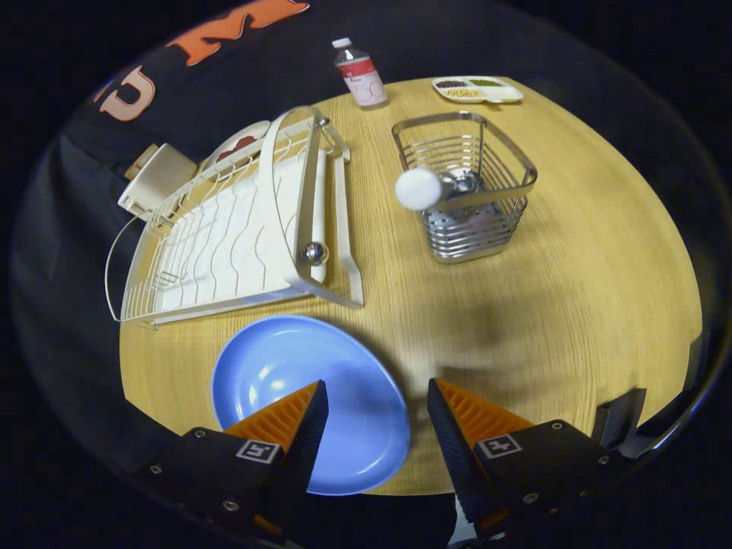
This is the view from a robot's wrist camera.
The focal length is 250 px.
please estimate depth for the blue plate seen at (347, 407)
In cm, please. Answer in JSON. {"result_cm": 17.2}
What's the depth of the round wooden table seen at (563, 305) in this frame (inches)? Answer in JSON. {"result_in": 6.1}
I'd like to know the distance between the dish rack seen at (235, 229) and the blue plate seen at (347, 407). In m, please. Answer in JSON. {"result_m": 0.284}
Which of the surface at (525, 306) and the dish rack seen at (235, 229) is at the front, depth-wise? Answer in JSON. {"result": "surface at (525, 306)"}
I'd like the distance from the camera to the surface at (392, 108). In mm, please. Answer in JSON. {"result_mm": 339}
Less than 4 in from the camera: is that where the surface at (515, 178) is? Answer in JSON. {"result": false}
